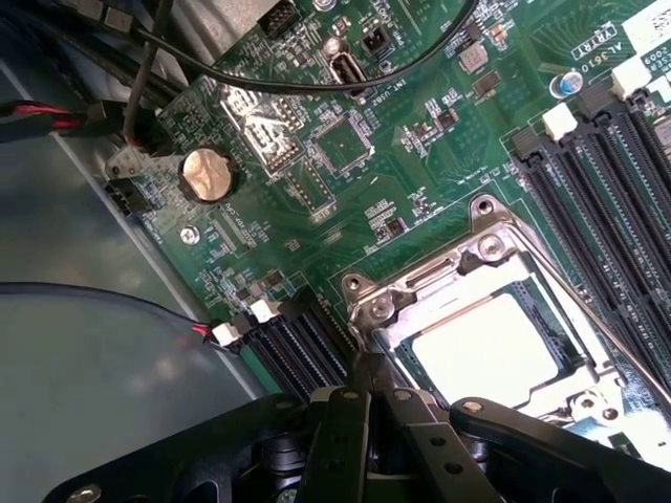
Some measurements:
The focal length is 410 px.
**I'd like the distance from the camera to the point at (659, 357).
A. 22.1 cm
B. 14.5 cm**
B

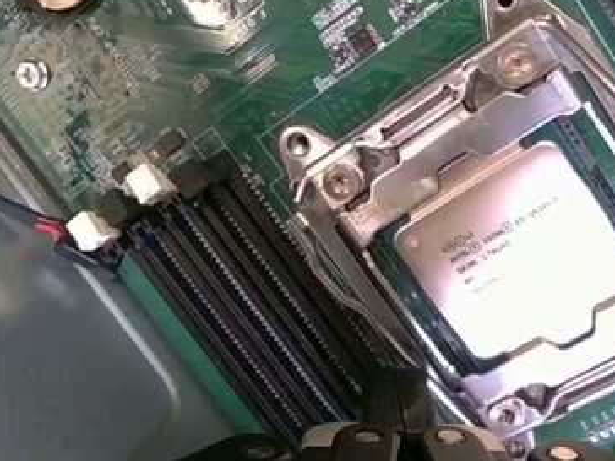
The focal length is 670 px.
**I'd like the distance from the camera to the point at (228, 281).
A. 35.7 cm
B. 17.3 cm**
B

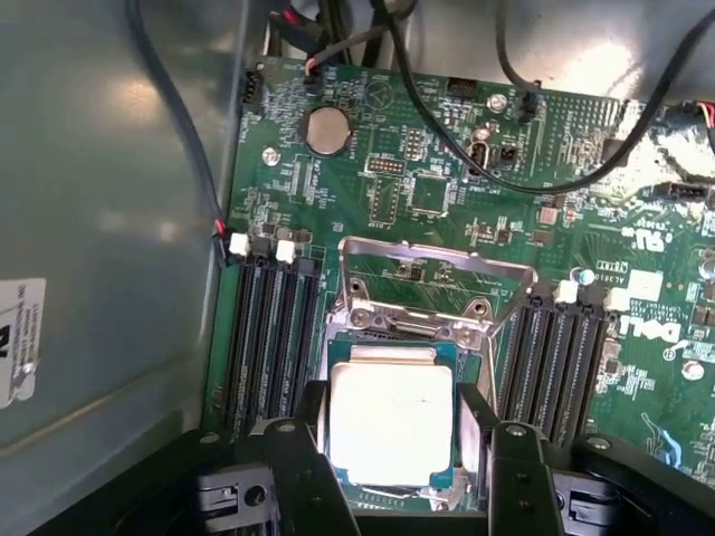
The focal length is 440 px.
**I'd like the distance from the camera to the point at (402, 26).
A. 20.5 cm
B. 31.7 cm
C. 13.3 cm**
A

